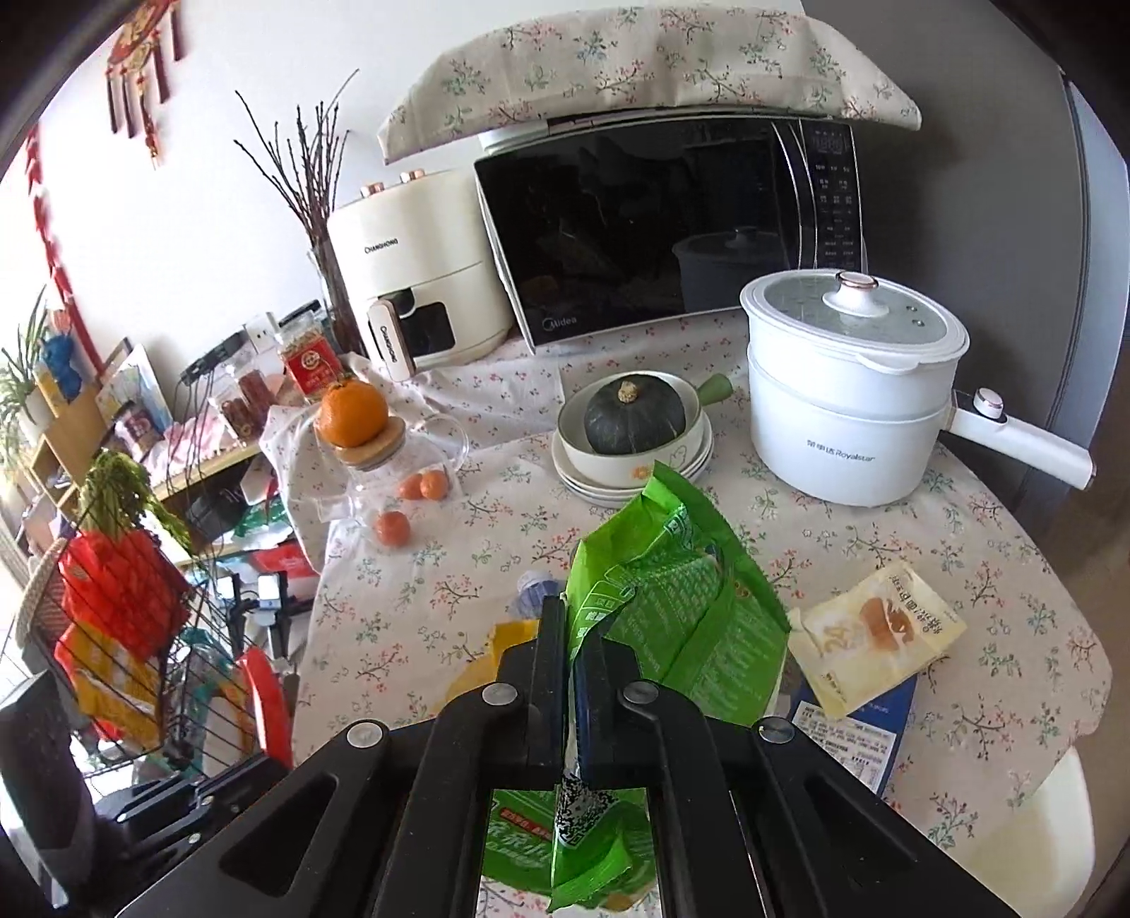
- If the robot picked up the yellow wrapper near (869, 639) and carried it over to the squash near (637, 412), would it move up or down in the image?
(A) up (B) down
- A
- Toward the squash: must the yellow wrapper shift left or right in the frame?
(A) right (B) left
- B
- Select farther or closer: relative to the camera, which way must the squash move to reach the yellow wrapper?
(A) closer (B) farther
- A
